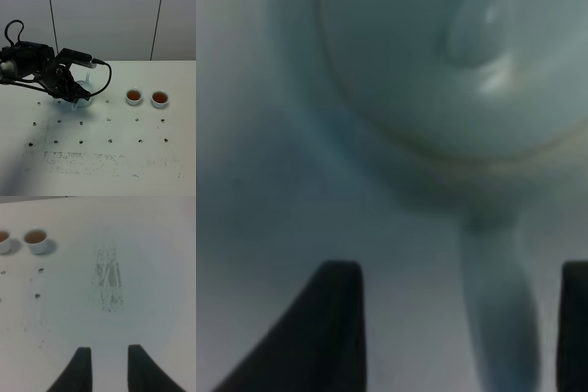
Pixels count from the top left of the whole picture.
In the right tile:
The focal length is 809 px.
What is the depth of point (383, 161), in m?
0.190
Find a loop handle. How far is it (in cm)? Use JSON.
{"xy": [502, 320], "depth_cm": 19.4}
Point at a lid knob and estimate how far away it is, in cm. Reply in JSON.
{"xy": [483, 7], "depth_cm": 18.9}
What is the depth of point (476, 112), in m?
0.190
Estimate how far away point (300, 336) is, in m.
0.095
